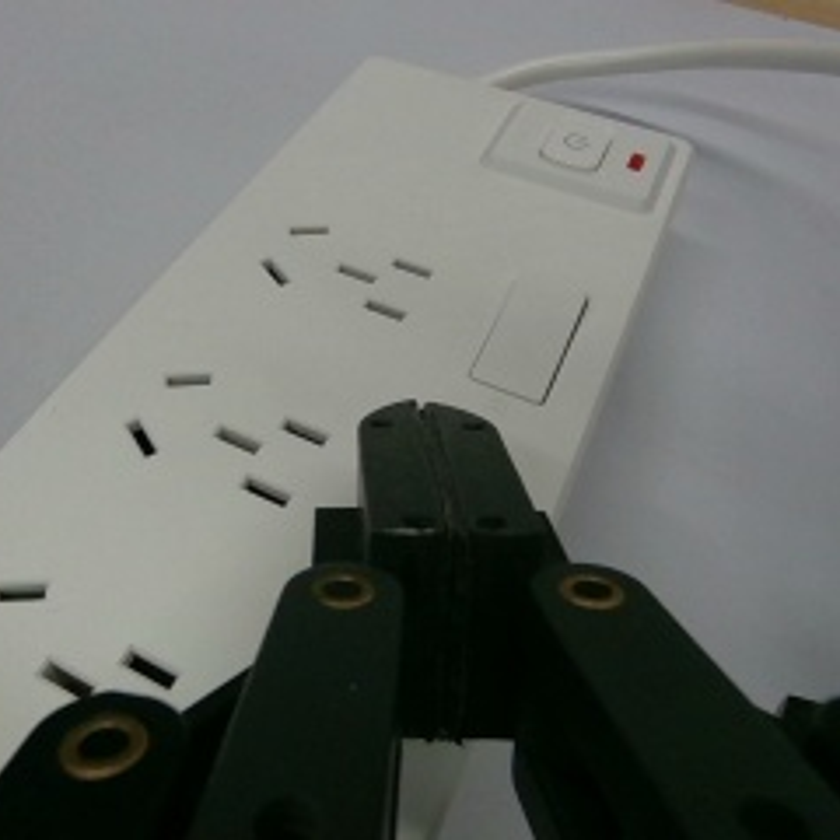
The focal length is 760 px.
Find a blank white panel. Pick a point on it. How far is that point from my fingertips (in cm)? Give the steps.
Where the fingertips would meet: at (412, 464), depth ≈ 11.2 cm
Blank white panel: at (530, 344), depth ≈ 13.6 cm
Forward = object depth − fingertip depth = 13.6 − 11.2 = 2.4 cm
Right of the fingertips ≈ 2.3 cm
Down from the fingertips ≈ -2.0 cm
Straight-line distance = √(forward² + right² + down²) = √(2.4² + 2.3² + (-2.0)²) = 3.9 cm
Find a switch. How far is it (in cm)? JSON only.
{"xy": [572, 148], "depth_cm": 16.8}
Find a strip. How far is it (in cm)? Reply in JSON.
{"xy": [190, 435], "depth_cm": 12.4}
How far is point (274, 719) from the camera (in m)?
0.055
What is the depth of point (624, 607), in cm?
6.7
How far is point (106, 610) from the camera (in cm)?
10.6
